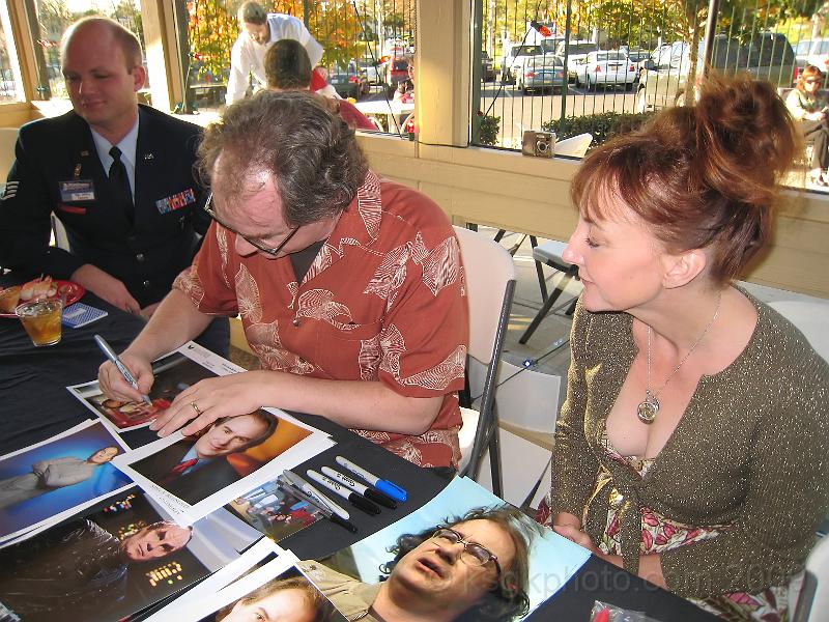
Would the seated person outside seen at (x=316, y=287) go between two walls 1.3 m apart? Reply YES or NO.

YES

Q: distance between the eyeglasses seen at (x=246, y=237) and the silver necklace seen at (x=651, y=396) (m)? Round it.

0.6 m

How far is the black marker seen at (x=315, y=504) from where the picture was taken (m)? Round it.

1.1 m

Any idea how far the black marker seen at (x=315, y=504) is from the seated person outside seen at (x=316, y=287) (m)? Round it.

0.4 m

